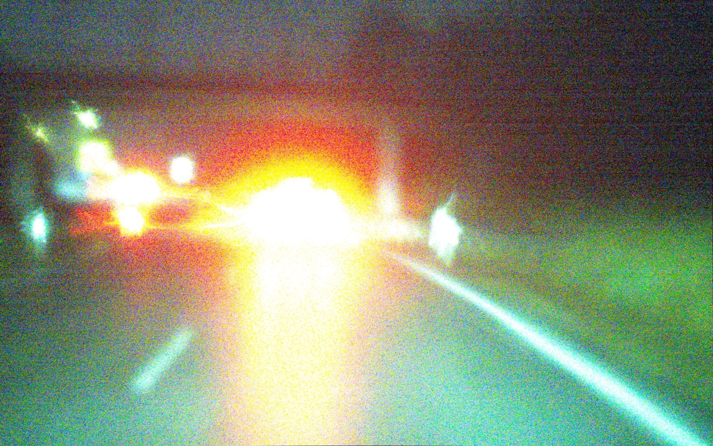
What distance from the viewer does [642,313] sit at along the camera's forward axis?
18571mm

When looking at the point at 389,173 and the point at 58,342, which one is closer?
the point at 58,342

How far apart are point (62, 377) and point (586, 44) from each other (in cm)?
2658

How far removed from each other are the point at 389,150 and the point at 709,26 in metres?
32.3

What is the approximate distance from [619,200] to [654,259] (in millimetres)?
11639

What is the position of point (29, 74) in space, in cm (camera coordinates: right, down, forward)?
(-1151, -508, 4509)

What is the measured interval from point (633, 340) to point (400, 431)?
21.1 ft

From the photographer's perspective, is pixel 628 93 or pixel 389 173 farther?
pixel 389 173

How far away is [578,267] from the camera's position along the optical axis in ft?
82.7

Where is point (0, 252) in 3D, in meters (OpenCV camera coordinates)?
(-8.60, 0.83, 30.98)

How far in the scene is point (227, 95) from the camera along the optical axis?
164ft

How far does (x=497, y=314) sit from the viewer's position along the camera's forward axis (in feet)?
55.3

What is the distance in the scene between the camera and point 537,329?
14.5m

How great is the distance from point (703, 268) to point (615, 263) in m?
4.17

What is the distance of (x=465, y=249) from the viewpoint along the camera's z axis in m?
30.5

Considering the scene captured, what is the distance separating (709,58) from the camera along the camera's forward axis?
25811mm

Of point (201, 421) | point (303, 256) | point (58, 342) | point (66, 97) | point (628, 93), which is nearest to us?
point (201, 421)

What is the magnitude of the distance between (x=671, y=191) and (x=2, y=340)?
1841 cm

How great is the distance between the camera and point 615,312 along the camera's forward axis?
1770 cm

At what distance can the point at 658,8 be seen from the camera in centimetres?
3270

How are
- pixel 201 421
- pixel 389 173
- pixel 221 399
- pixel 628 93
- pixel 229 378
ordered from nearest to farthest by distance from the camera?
pixel 201 421 → pixel 221 399 → pixel 229 378 → pixel 628 93 → pixel 389 173

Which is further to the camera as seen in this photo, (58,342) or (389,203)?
(389,203)

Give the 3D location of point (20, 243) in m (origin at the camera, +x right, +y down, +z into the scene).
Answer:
(-8.82, 0.67, 33.66)
